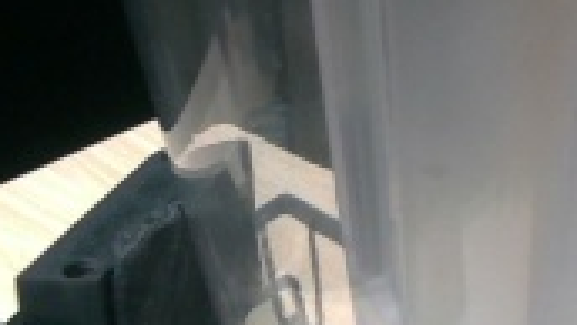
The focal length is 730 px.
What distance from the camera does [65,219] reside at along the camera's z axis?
1.617 feet

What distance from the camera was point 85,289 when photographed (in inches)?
2.74

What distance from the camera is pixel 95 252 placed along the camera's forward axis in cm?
7.4

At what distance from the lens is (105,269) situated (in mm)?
70
